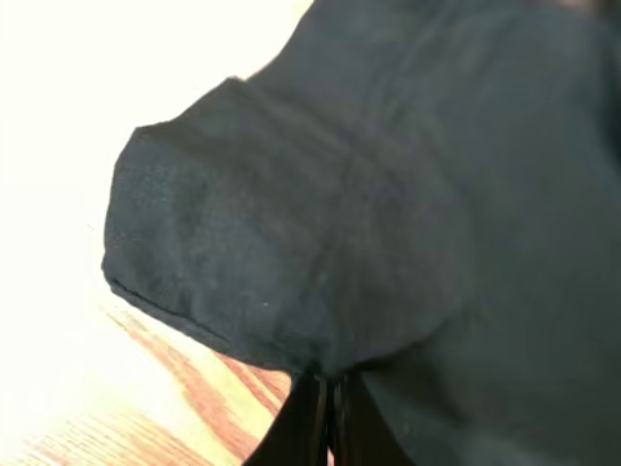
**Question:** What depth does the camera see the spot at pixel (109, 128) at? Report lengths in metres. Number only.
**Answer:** 0.212

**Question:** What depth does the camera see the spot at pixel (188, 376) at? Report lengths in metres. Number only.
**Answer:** 0.224

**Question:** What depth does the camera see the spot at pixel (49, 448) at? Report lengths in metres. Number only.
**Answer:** 0.214

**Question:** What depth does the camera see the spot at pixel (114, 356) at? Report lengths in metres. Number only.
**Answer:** 0.218

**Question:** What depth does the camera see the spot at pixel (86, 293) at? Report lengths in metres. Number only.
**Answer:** 0.214

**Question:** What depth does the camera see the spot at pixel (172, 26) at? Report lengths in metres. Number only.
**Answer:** 0.216

